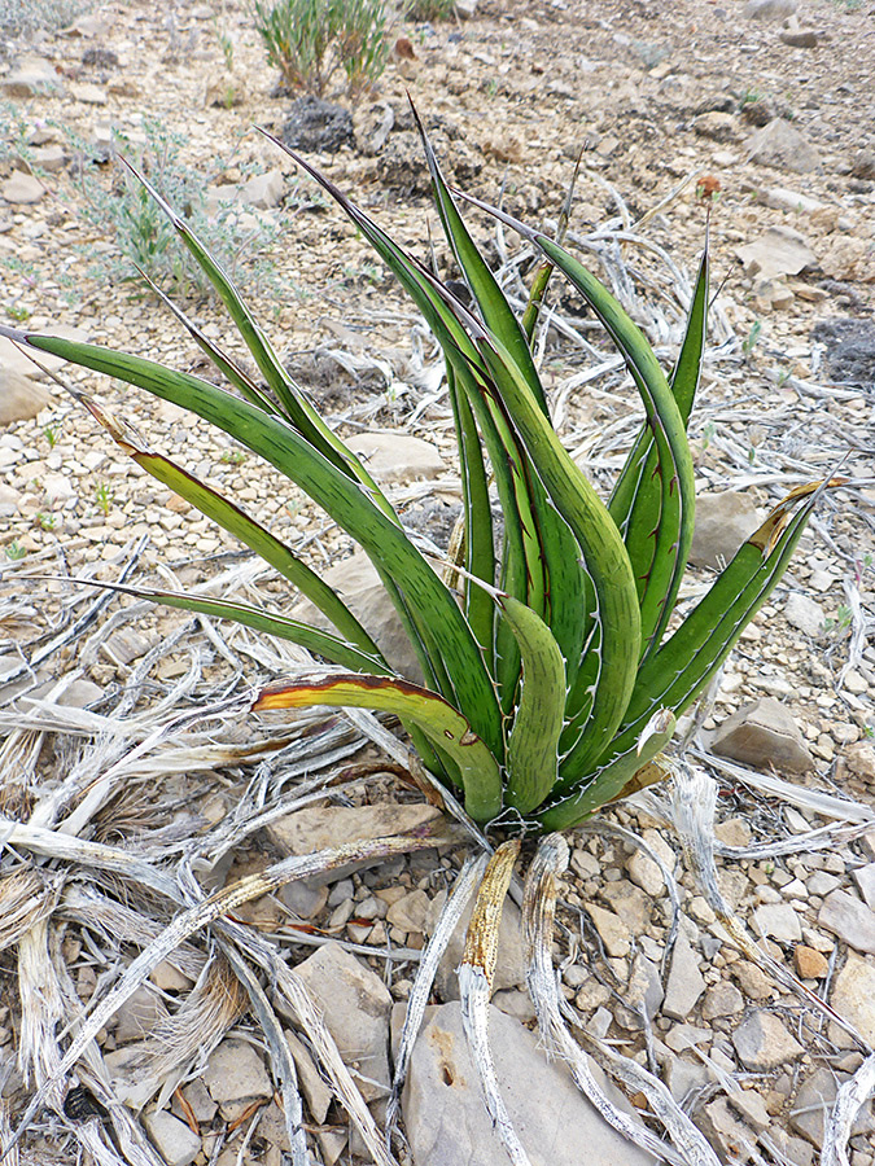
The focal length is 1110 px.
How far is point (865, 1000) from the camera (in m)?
0.70
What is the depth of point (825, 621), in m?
0.98
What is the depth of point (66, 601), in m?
0.94
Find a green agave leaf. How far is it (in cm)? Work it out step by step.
Position in the image: (664, 435)
Edges: (547, 237), (660, 634)
Apparent size = √((660 - 547)² + (634 - 237)²) = 413 px
Real size ≈ 21.0 cm
Depth = focal length × real size / apparent size = 1110 × 21.0 / 413 = 56.4 cm
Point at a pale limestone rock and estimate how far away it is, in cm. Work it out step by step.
Position in the image: (353, 1013)
Edges: (326, 945), (385, 1094)
Apparent size = √((385 - 326)² + (1094 - 945)²) = 160 px
Real size ≈ 9.6 cm
Depth = focal length × real size / apparent size = 1110 × 9.6 / 160 = 66.6 cm
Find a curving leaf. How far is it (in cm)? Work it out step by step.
Position in the image: (408, 713)
Edges: (271, 684), (499, 772)
Apparent size = √((499 - 271)² + (772 - 684)²) = 244 px
Real size ≈ 12.6 cm
Depth = focal length × real size / apparent size = 1110 × 12.6 / 244 = 57.3 cm
